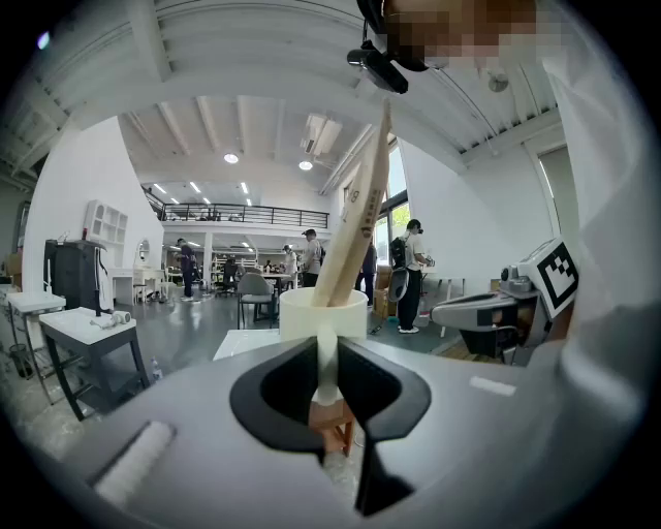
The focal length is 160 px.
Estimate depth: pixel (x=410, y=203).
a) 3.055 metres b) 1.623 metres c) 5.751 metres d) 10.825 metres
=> a
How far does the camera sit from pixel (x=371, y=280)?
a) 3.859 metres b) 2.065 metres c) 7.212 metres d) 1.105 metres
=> a
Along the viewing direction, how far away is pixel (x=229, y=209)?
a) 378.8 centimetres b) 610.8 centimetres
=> b
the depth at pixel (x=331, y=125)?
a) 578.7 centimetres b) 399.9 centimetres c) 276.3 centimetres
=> b
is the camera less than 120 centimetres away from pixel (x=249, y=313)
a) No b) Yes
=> a
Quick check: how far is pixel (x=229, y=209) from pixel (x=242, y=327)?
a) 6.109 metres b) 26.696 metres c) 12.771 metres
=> a
